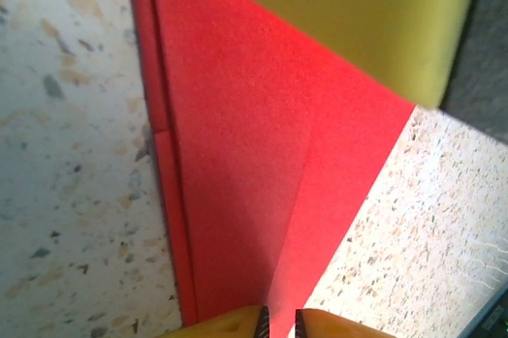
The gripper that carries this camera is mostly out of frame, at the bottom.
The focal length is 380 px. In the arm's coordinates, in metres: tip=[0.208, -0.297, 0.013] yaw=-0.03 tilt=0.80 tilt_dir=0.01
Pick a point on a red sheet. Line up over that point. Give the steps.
Red sheet: at (246, 149)
Spot straight below the gripper: (265, 314)
Gap right in the picture ~ -0.004 m
Gap up in the picture ~ 0.046 m
Picture right, in the arm's axes = (cos(yaw), sin(yaw)) = (cos(-0.03), sin(-0.03)) = (1.000, -0.030)
Picture up, in the arm's axes = (-sin(yaw), cos(yaw)) = (0.030, 1.000)
Move = gap right * picture right + gap up * picture up = -0.004 * (1.000, -0.030) + 0.046 * (0.030, 1.000) = (-0.003, 0.046) m
Target = tip + move = (0.208, -0.297) + (-0.003, 0.046) = (0.205, -0.251) m
Length of the move = sqrt((-0.003)**2 + 0.046**2) = 0.046 m
Lined up already (within 0.02 m)? 0.046 >= 0.02, so no
